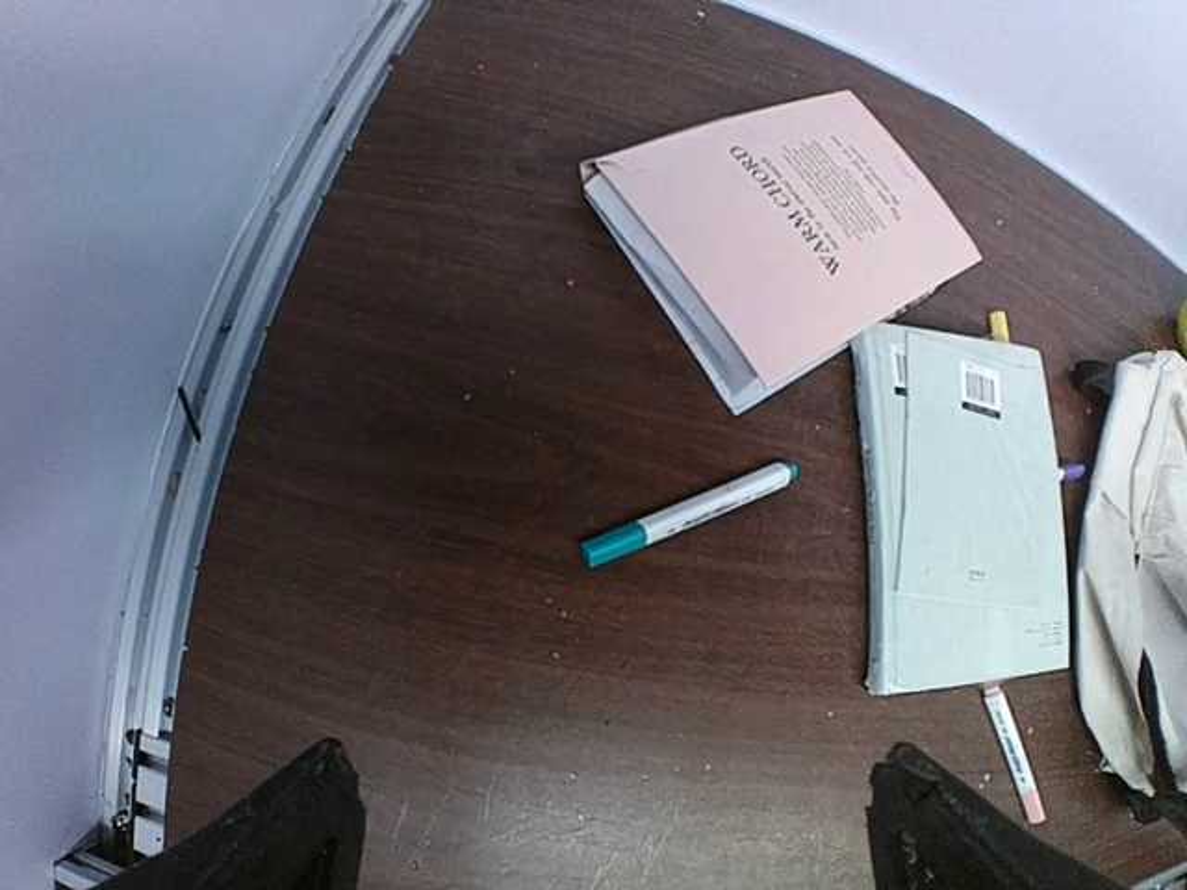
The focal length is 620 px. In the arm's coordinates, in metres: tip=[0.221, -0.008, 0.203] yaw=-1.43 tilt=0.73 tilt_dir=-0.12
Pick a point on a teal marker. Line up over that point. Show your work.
Teal marker: pixel (687, 516)
Spot straight below the gripper: (520, 687)
Error right in the picture: about 0.078 m
Error up in the picture: about 0.083 m
Picture right, in the arm's axes = (cos(yaw), sin(yaw)) = (cos(-1.43), sin(-1.43)) = (0.140, -0.990)
Picture up, in the arm's axes = (-sin(yaw), cos(yaw)) = (0.990, 0.140)
Move = error right * picture right + error up * picture up = 0.078 * (0.140, -0.990) + 0.083 * (0.990, 0.140) = (0.093, -0.066) m
Goal = tip + move = (0.221, -0.008) + (0.093, -0.066) = (0.314, -0.074) m
Length of the move = sqrt(0.093^2 + (-0.066)^2) = 0.114 m
Lined up before the move (within 0.02 m)? 0.114 >= 0.02, so no
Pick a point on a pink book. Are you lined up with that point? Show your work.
Pink book: pixel (789, 223)
Spot straight below the gripper: (520, 687)
Error right in the picture: about 0.132 m
Error up in the picture: about 0.243 m
Picture right, in the arm's axes = (cos(yaw), sin(yaw)) = (cos(-1.43), sin(-1.43)) = (0.140, -0.990)
Picture up, in the arm's axes = (-sin(yaw), cos(yaw)) = (0.990, 0.140)
Move = error right * picture right + error up * picture up = 0.132 * (0.140, -0.990) + 0.243 * (0.990, 0.140) = (0.259, -0.097) m
Goal = tip + move = (0.221, -0.008) + (0.259, -0.097) = (0.480, -0.105) m
Length of the move = sqrt(0.259^2 + (-0.097)^2) = 0.277 m
Lined up (within 0.02 m)? 0.277 >= 0.02, so no
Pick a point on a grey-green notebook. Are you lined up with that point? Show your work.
Grey-green notebook: pixel (965, 510)
Spot straight below the gripper: (520, 687)
Error right in the picture: about 0.249 m
Error up in the picture: about 0.089 m
Picture right, in the arm's axes = (cos(yaw), sin(yaw)) = (cos(-1.43), sin(-1.43)) = (0.140, -0.990)
Picture up, in the arm's axes = (-sin(yaw), cos(yaw)) = (0.990, 0.140)
Move = error right * picture right + error up * picture up = 0.249 * (0.140, -0.990) + 0.089 * (0.990, 0.140) = (0.123, -0.234) m
Goal = tip + move = (0.221, -0.008) + (0.123, -0.234) = (0.344, -0.242) m
Length of the move = sqrt(0.123^2 + (-0.234)^2) = 0.264 m
Lined up (within 0.02 m)? 0.264 >= 0.02, so no
